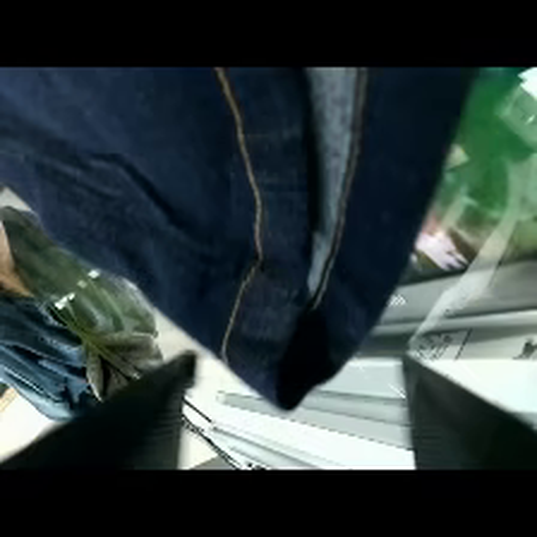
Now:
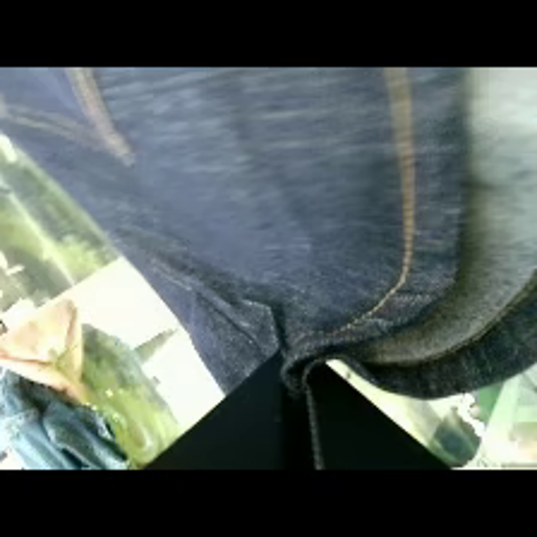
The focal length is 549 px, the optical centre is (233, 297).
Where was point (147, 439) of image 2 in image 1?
[100, 319]
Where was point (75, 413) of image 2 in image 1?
[15, 306]
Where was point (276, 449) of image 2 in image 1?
on the gripper
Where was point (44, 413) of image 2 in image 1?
out of view
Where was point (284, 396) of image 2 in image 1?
on the gripper
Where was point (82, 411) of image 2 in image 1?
[22, 303]
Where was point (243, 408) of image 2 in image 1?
on the gripper
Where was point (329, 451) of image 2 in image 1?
on the gripper
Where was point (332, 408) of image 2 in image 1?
on the gripper
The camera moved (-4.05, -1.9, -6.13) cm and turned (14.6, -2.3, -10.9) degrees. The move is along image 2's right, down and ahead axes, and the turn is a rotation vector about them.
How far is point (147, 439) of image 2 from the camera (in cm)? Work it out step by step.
Same point in image 1: (100, 319)
Lens distortion: small
With the camera's turn undone = (100, 319) rotated by (-14.6, 2.3, 10.9) degrees = (103, 437)
Parallax in x = 103 − 147 = -44 px
Pixels from centre = 103 − 233 = -130 px
Depth = (focal length × move right − pixels from centre × move ahead) ÷ parallax = (549 × (-4.05) − (-130) × (-6.13)) ÷ (-44) = (-2223.45 − 796.9) ÷ (-44) = -3020.35 ÷ (-44) = 68.6 cm
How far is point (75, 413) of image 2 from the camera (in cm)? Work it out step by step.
Same point in image 1: (15, 306)
Lens distortion: small
With the camera's turn undone = (15, 306) rotated by (-14.6, 2.3, 10.9) degrees = (23, 407)
Parallax in x = 23 − 75 = -52 px
Pixels from centre = 23 − 233 = -210 px
Depth = (focal length × move right − pixels from centre × move ahead) ÷ parallax = (549 × (-4.05) − (-210) × (-6.13)) ÷ (-52) = (-2223.45 − 1287.3) ÷ (-52) = -3510.75 ÷ (-52) = 67.5 cm
